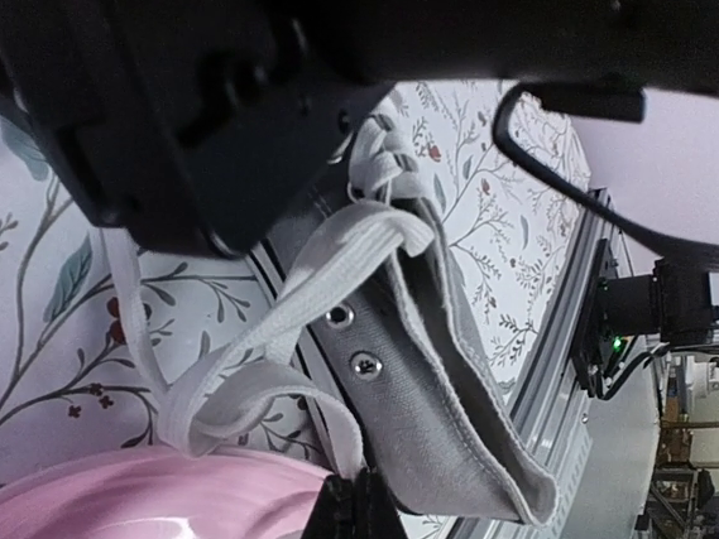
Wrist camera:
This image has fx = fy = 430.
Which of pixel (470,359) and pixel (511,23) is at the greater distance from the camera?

Pixel (470,359)

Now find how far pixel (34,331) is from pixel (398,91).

About 21.0 centimeters

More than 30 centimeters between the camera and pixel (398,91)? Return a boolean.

False

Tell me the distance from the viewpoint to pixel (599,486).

About 38.8 centimeters

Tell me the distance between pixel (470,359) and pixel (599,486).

About 41.4 centimeters

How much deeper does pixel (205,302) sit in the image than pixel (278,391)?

About 3.9 centimeters

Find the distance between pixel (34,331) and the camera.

About 9.9 centimeters

